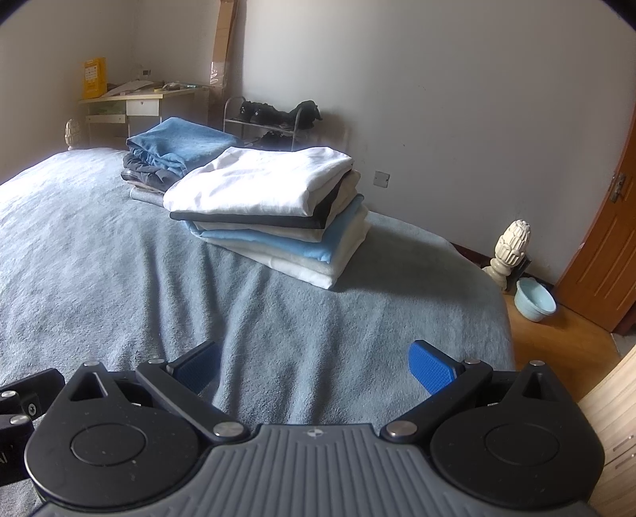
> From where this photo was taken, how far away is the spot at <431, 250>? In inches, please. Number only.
23.9
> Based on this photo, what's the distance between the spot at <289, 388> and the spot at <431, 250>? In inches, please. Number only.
17.5
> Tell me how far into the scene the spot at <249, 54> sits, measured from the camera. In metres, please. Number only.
1.293
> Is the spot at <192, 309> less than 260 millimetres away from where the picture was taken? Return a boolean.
false
